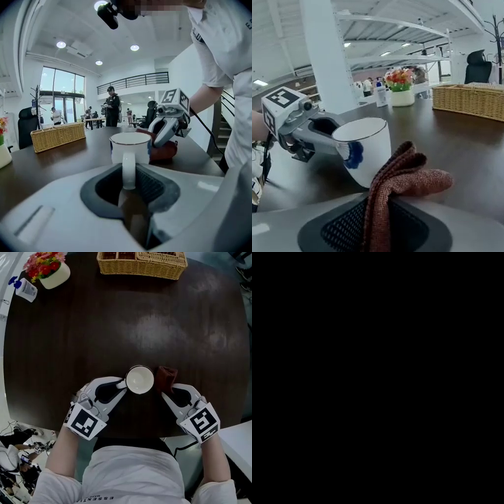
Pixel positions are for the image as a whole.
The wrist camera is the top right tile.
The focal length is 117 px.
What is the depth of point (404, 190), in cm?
9.6
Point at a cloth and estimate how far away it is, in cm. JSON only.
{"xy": [379, 213], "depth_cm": 8.8}
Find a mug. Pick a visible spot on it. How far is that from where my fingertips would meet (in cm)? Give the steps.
Where the fingertips would meet: at (374, 191), depth ≈ 10.7 cm
Mug: at (364, 148), depth ≈ 13.8 cm
Ahead = object depth − fingertip depth = 13.8 − 10.7 = 3.1 cm
Right of the fingertips ≈ -1.3 cm
Down from the fingertips ≈ -3.9 cm
Distance = √(ahead² + right² + down²) = √(3.1² + (-1.3)² + (-3.9)²) = 5.1 cm
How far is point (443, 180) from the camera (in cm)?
9.9
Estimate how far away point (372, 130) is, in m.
0.16
